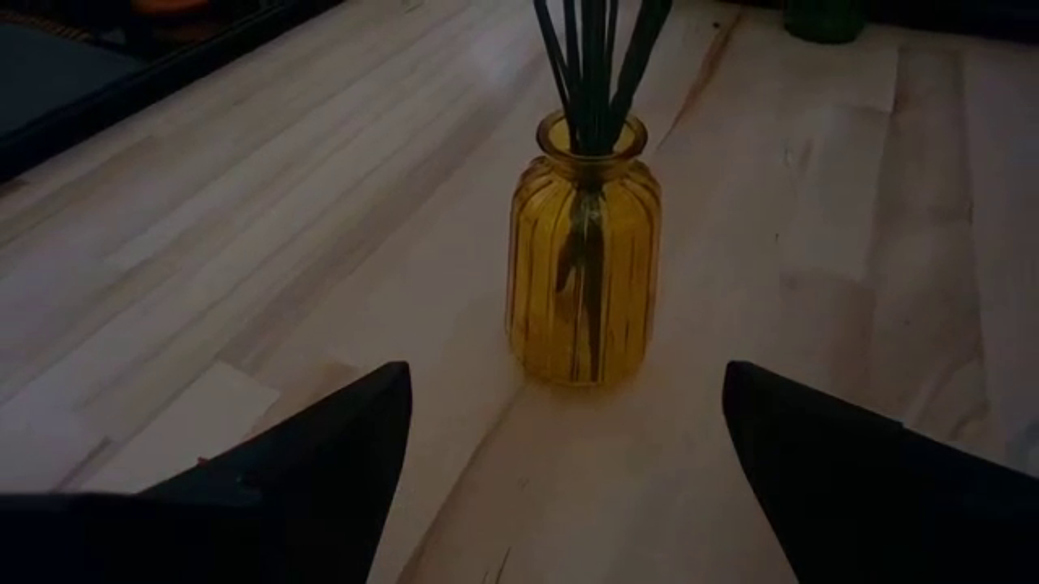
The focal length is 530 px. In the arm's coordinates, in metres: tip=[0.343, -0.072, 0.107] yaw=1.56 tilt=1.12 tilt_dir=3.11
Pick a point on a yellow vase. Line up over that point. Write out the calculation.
Yellow vase: pixel (585, 244)
Going straight down, the gripper lands at: (542, 564)
Offset right in the image ≈ 0.013 m
Offset up in the image ≈ 0.084 m
Image right, in the arm's axes = (cos(yaw), sin(yaw)) = (cos(1.56), sin(1.56)) = (0.011, 1.000)
Image up, in the arm's axes = (-sin(yaw), cos(yaw)) = (-1.000, 0.011)
Move = offset right · image right + offset up · image up = 0.013 · (0.011, 1.000) + 0.084 · (-1.000, 0.011) = (-0.084, 0.014) m
Target = tip + move = (0.343, -0.072) + (-0.084, 0.014) = (0.259, -0.058) m
Length of the move = √((-0.084)² + 0.014²) = 0.085 m
Lined up to begin with (within 0.02 m)? 0.085 ≥ 0.02, so no
